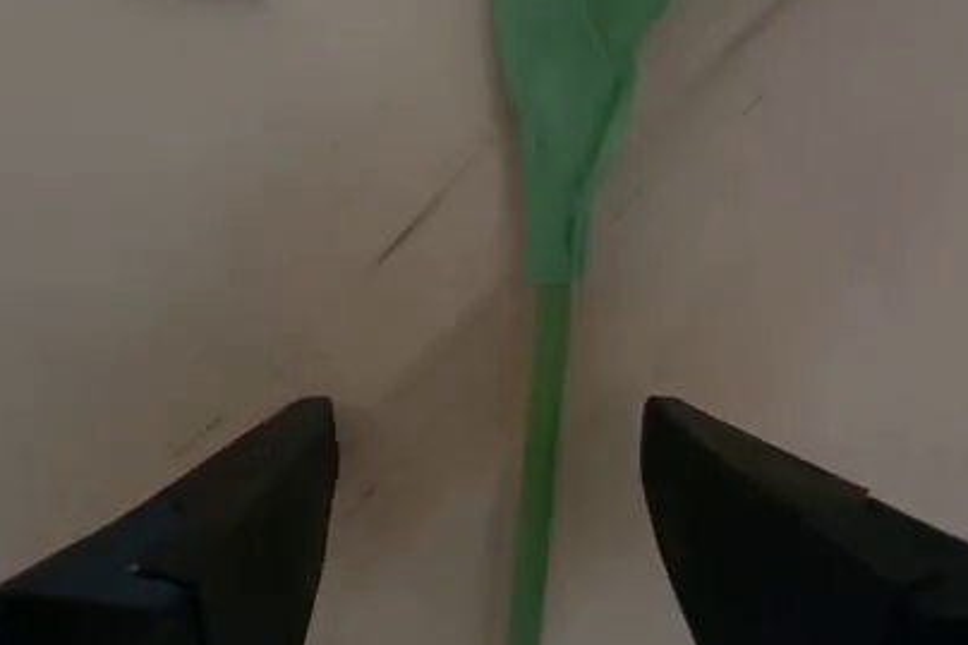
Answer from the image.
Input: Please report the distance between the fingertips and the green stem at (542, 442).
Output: 8 millimetres.
